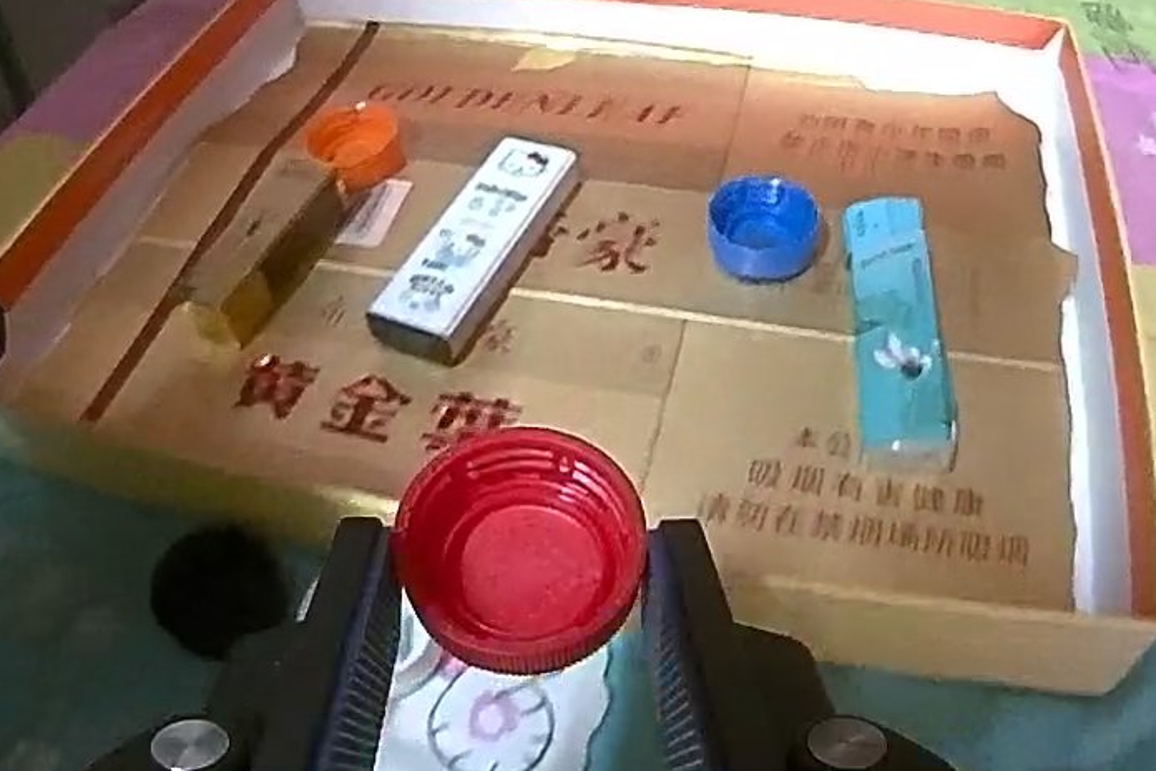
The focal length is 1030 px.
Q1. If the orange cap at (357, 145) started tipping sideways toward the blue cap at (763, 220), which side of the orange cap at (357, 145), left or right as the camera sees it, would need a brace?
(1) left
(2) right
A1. 2

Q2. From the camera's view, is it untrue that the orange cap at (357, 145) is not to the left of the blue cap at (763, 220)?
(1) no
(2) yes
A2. 2

